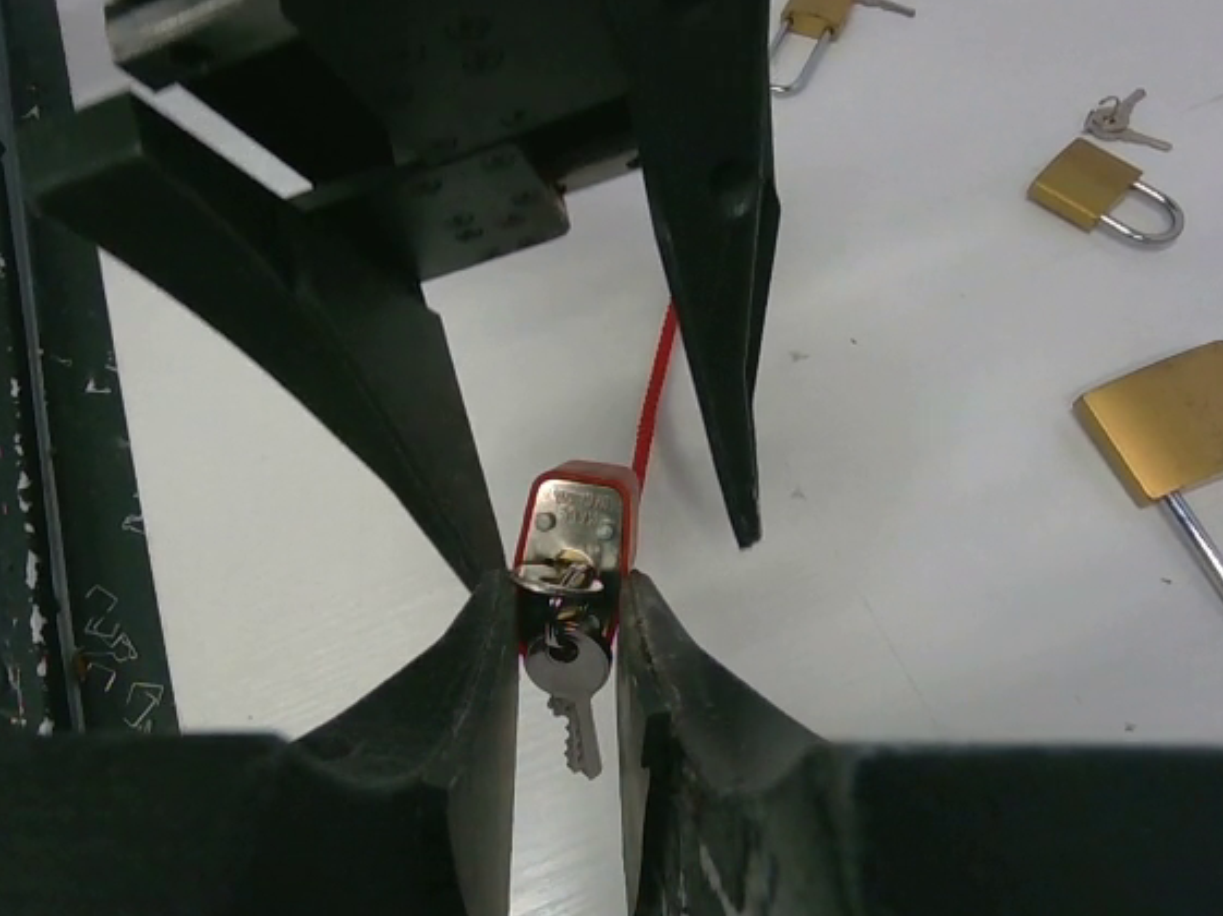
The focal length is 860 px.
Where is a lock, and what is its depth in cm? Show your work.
Location: (1086, 179)
Edge pixels: (1048, 165), (1177, 235)
Apparent size = √((1177 - 1048)² + (235 - 165)²) = 147 px
Real size ≈ 5.8 cm
Depth = focal length × real size / apparent size = 860 × 5.8 / 147 = 33.9 cm
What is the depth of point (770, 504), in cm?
31.6
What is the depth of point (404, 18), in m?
0.12
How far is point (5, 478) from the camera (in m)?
0.35
